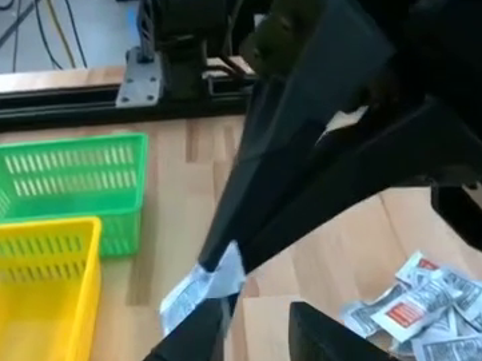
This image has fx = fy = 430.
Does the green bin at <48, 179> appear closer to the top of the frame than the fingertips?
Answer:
Yes.
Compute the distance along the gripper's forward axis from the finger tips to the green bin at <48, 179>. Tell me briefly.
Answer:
Something like 31.0cm.
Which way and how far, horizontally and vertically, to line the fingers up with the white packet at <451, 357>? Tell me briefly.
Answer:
Jog 13.5cm to the right and 10.3cm down.
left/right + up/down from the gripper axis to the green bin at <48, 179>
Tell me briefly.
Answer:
It's 17.4cm to the left and 2.8cm down.
